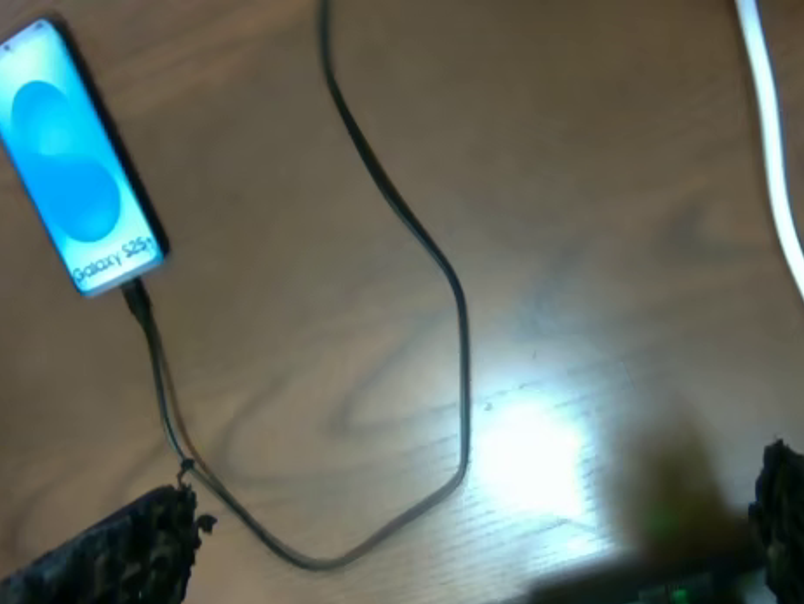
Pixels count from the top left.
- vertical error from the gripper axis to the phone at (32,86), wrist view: Up by 2 inches.
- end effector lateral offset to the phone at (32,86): Left by 10 inches.
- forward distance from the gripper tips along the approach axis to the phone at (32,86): 12 inches.
